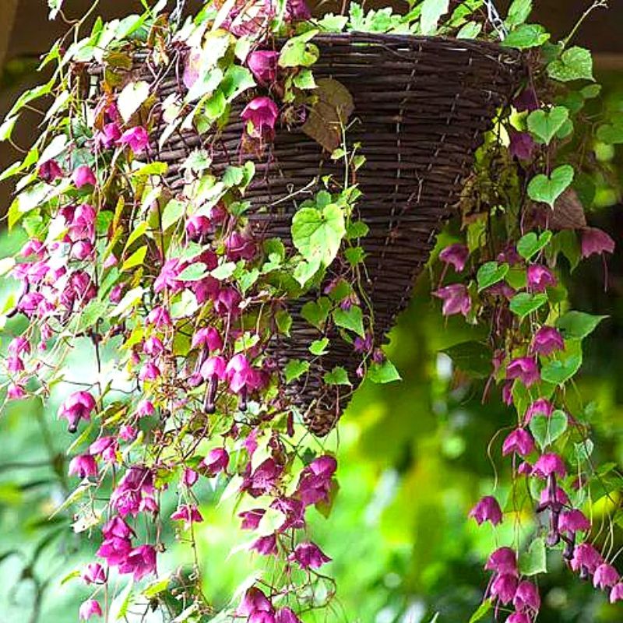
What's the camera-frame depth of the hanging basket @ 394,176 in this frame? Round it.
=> Roughly 166 centimeters from the viewpoint.
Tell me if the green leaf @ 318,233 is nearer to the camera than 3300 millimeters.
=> yes
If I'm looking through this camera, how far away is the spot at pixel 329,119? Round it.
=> The depth is 159 centimeters.
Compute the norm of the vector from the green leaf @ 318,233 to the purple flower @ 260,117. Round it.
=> ~11 centimeters
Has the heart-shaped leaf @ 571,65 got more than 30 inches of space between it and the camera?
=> yes
